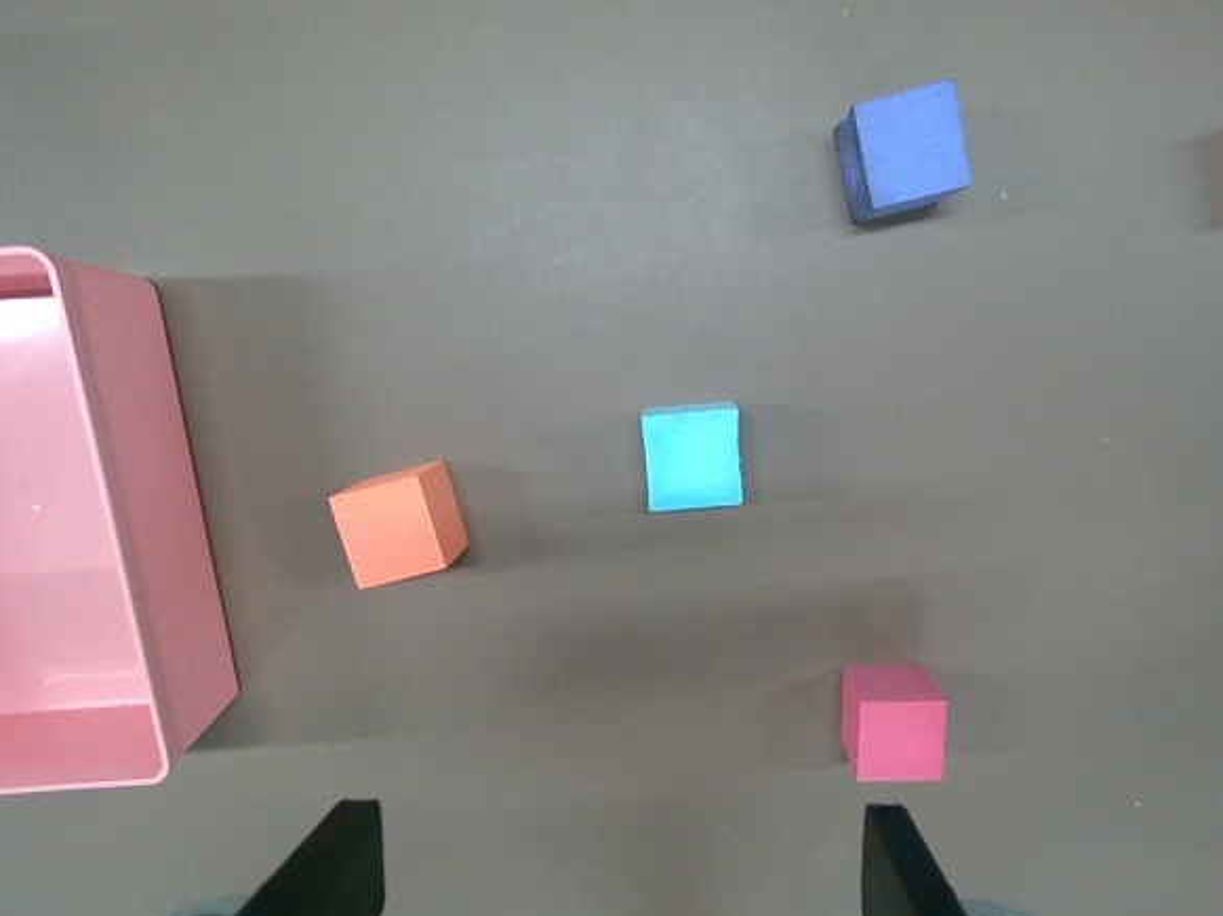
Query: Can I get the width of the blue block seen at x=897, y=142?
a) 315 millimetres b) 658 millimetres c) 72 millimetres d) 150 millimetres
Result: c) 72 millimetres
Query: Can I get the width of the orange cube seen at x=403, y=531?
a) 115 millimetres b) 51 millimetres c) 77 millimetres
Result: c) 77 millimetres
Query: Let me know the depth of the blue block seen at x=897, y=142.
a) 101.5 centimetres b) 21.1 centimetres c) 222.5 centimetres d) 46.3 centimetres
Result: d) 46.3 centimetres
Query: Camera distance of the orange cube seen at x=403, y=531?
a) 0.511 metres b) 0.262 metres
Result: a) 0.511 metres
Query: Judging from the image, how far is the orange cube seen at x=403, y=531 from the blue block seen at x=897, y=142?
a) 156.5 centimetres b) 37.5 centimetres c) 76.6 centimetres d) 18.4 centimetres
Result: b) 37.5 centimetres
